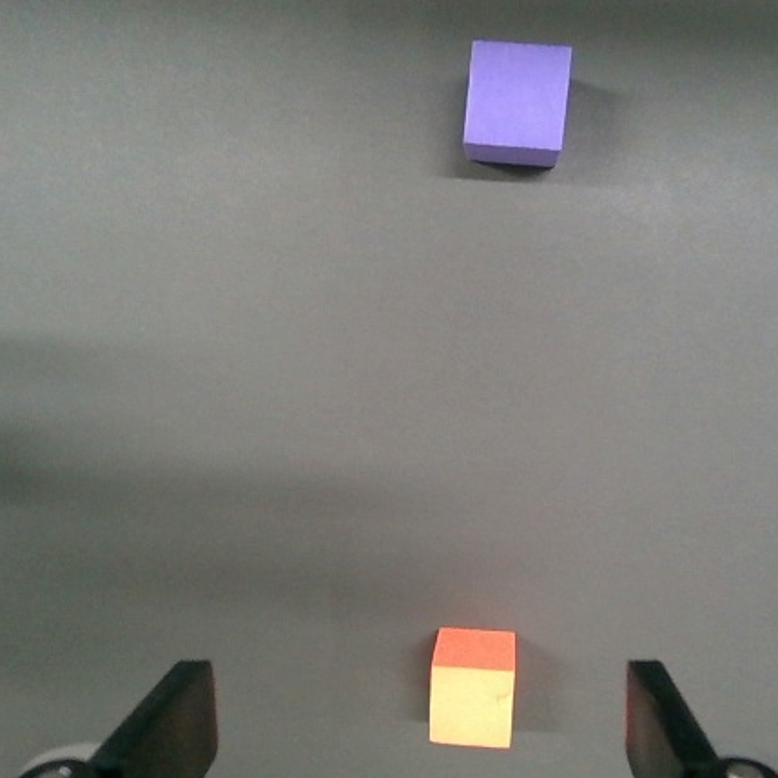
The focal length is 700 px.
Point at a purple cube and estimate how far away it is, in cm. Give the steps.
Location: (517, 82)
Opposite edges: (468, 98), (564, 107)
Apparent span = √((564 − 468)² + (107 − 98)²) = 96 px
Actual span ≈ 6.0 cm
Distance = focal length × actual span ÷ apparent span = 700 × 6.0 ÷ 96 = 43.8 cm
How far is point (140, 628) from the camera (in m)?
0.579
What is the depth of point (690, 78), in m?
0.470
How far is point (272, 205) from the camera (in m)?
0.506
